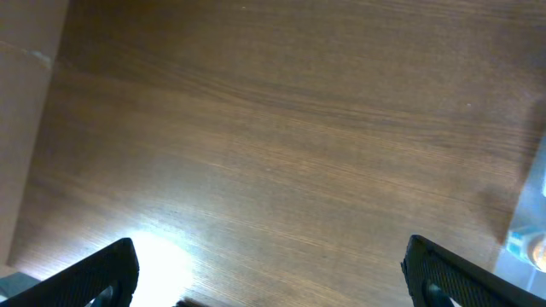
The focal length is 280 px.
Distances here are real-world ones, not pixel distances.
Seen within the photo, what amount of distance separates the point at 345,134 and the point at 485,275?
328 mm

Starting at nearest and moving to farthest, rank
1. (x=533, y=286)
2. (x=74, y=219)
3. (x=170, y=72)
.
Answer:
1. (x=533, y=286)
2. (x=170, y=72)
3. (x=74, y=219)

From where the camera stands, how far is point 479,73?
0.352m

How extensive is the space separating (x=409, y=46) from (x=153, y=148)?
0.415 m

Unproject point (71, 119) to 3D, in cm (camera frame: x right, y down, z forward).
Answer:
(-36.7, -6.2, 49.7)

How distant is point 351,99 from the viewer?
15.24 inches

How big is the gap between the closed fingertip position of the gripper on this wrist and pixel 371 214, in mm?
312

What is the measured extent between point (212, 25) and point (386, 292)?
1.540ft

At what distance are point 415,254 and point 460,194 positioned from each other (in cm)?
32.5

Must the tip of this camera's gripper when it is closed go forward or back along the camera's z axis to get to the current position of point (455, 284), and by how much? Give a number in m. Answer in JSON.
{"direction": "back", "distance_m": 0.025}

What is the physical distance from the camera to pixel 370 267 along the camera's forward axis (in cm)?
37.1

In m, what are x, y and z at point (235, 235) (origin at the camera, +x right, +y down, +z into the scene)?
(-0.057, 0.123, 0.416)

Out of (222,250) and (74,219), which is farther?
(74,219)

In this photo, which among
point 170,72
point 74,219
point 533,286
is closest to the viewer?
point 533,286

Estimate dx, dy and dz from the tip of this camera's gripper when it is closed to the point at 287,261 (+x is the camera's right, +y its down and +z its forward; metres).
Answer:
(0.020, 0.120, 0.302)

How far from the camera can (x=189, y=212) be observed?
0.435 metres

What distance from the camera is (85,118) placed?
19.26 inches

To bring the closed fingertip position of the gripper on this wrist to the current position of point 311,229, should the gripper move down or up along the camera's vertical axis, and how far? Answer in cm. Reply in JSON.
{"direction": "down", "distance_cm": 7.3}

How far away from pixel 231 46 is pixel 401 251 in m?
0.384

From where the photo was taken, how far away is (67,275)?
67mm

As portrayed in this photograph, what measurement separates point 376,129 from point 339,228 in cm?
14.6

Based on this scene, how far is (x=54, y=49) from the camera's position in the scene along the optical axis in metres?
0.510

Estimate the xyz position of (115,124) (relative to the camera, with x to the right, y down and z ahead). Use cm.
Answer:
(-27.3, -5.2, 47.4)

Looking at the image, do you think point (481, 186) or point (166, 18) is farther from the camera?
point (166, 18)

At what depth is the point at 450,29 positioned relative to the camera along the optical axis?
0.363 m

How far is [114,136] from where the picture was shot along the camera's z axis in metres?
0.473
